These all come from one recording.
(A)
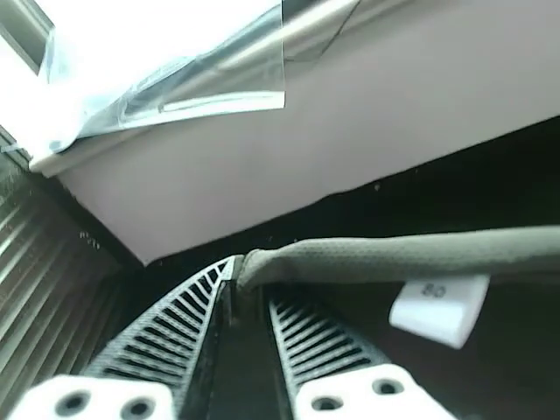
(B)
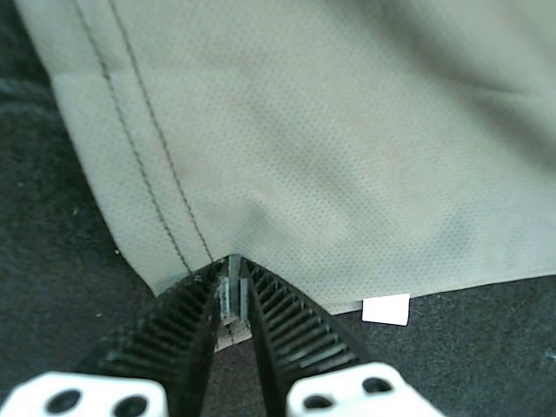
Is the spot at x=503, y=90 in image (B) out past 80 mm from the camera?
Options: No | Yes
Yes
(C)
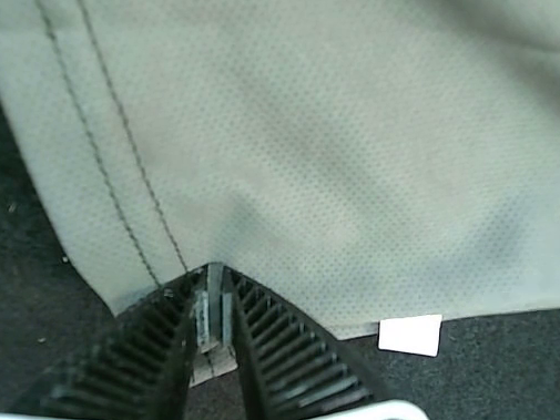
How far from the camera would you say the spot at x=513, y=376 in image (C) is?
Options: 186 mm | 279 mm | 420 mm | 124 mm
186 mm
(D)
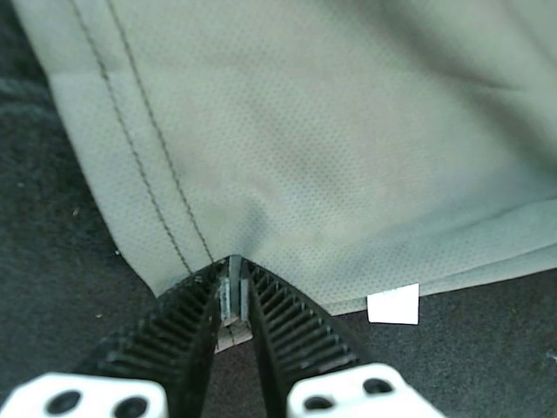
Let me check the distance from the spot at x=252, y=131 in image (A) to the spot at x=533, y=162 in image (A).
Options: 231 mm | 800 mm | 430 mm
430 mm
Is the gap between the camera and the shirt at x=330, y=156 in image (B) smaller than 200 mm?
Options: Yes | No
Yes
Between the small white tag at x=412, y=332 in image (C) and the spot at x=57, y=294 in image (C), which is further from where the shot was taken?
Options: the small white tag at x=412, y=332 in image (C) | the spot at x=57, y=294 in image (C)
the small white tag at x=412, y=332 in image (C)
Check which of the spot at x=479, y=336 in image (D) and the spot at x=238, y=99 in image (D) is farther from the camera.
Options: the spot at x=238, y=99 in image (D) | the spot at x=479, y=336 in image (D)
the spot at x=479, y=336 in image (D)
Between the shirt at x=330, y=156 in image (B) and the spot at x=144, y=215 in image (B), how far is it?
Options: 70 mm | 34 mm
70 mm
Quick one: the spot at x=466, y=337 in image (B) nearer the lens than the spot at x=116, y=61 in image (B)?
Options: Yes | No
No
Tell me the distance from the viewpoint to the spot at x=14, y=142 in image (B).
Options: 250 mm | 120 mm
120 mm
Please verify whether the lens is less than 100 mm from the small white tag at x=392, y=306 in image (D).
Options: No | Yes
No
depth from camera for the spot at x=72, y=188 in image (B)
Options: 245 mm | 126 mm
126 mm
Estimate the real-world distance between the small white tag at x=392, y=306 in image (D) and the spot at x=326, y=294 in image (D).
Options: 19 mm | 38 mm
38 mm
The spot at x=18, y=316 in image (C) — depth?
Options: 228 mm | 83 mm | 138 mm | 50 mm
138 mm
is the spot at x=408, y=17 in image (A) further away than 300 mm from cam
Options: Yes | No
Yes
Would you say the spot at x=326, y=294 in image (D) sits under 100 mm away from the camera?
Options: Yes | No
No
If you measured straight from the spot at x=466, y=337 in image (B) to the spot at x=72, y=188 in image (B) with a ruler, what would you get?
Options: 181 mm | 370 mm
181 mm
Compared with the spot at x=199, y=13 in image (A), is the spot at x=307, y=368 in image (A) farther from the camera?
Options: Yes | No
No
